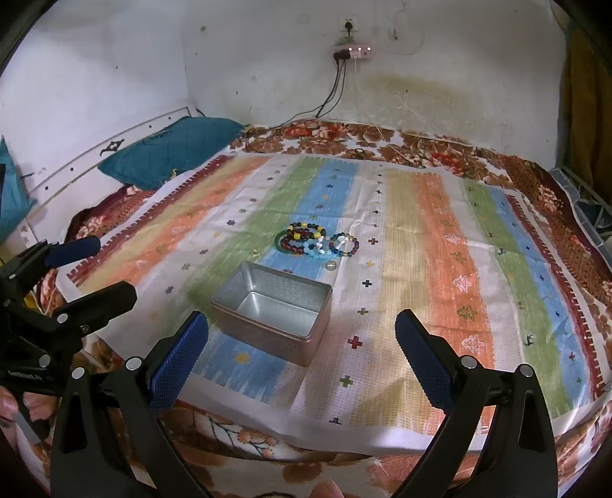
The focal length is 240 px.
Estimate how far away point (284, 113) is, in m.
1.054
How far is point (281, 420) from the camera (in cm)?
21.1
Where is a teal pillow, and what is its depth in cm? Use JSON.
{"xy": [190, 140], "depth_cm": 85.7}
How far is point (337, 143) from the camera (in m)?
0.937
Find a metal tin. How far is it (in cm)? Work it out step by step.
Location: (277, 312)
Endpoints: (255, 347), (284, 272)
Size in pixels = sqrt((284 - 255)^2 + (347 - 272)^2) = 80 px
Physical size: about 11.2 cm
Distance = focal length * physical size / size in pixels = 240 * 11.2 / 80 = 33.6 cm
